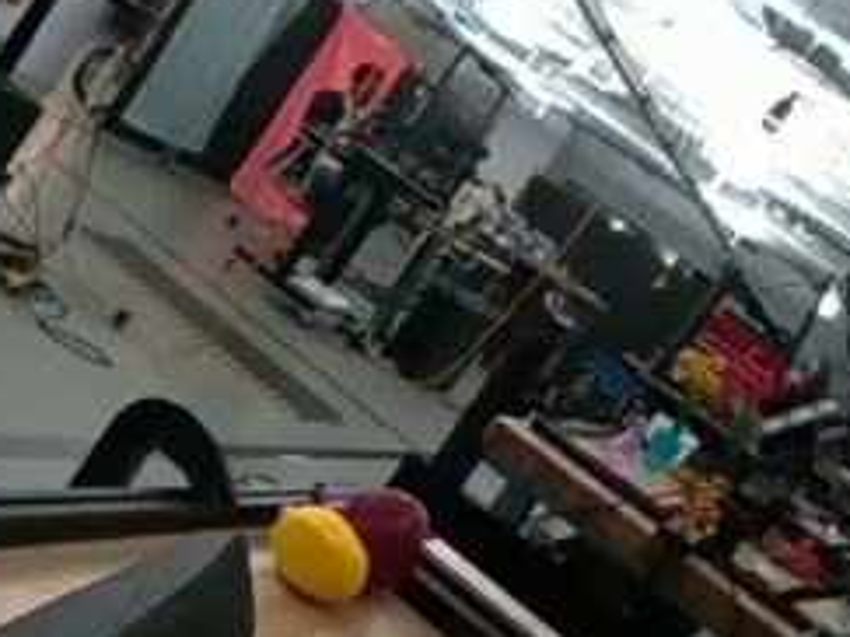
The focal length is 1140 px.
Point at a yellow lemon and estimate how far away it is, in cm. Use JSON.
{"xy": [323, 561], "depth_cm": 69.3}
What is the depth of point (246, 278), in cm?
609.6
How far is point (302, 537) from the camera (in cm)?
69.3
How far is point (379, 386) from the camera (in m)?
5.894
